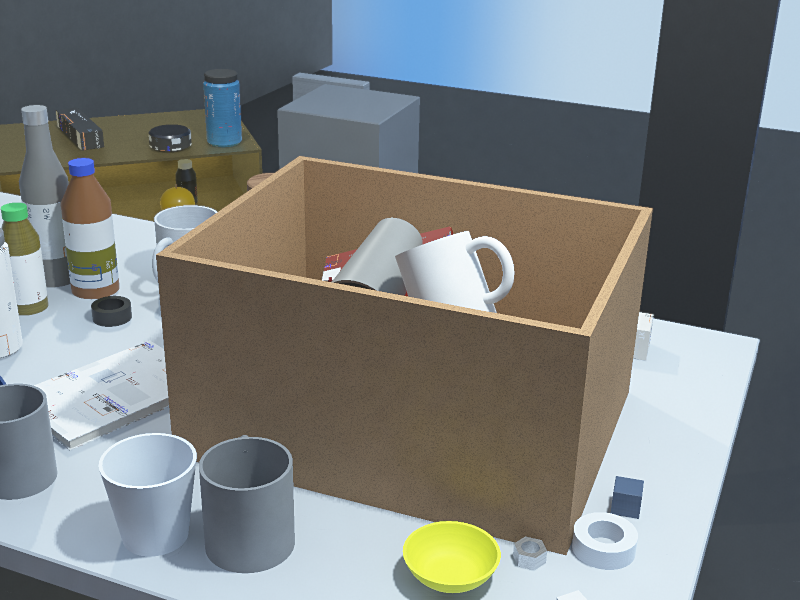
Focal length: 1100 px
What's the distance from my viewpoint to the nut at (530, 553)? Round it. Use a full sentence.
The distance from the camera to the nut at (530, 553) is 0.95 meters.
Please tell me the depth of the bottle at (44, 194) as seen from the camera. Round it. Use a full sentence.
Along the camera's viewing axis, the bottle at (44, 194) is 1.38 meters out.
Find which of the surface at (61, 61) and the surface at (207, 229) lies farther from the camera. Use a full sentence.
Seen from the camera, of the surface at (61, 61) and the surface at (207, 229) the further one is the surface at (61, 61).
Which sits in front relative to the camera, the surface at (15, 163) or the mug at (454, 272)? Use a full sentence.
In the comparison between the surface at (15, 163) and the mug at (454, 272), the closer to the camera is the mug at (454, 272).
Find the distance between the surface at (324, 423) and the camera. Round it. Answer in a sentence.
The distance between the camera and the surface at (324, 423) comes out to 1.01 meters.
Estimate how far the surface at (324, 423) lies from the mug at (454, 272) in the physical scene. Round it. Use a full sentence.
Taking depth into account, the mug at (454, 272) and the surface at (324, 423) are 0.19 meters apart.
